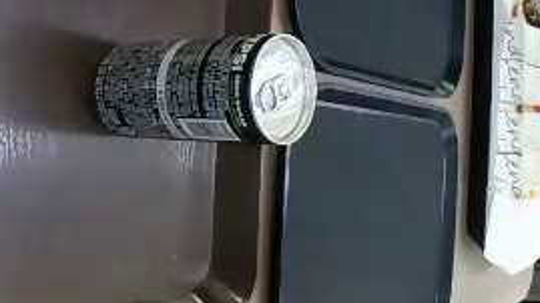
Edge to edge, the can at x=241, y=87 spans 2 inches.
Measured from the camera, the can at x=241, y=87 is 12 inches away.
